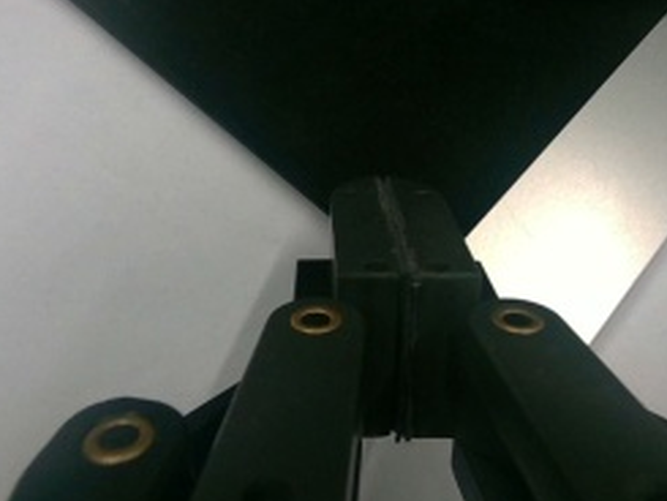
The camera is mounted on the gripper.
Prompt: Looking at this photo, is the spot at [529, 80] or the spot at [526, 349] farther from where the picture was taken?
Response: the spot at [529, 80]

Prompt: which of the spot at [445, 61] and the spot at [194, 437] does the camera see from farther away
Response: the spot at [445, 61]

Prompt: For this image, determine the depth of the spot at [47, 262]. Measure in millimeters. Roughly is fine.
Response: approximately 108 mm

